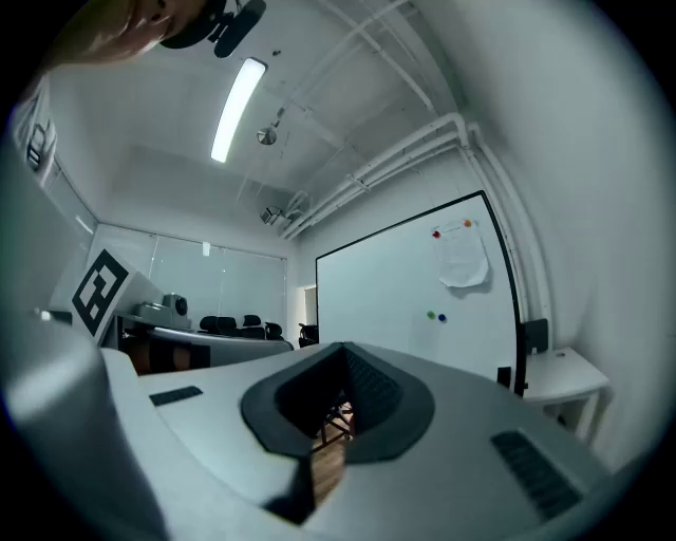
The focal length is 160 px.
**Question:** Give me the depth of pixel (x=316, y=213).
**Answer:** about 2.42 m

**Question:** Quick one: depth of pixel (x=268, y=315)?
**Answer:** about 2.60 m

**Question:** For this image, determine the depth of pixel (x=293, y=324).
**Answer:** about 2.86 m

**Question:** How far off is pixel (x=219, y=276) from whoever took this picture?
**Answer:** about 2.16 m

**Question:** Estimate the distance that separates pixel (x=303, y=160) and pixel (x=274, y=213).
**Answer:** about 1.07 m

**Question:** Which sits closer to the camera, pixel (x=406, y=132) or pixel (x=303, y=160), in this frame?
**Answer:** pixel (x=406, y=132)

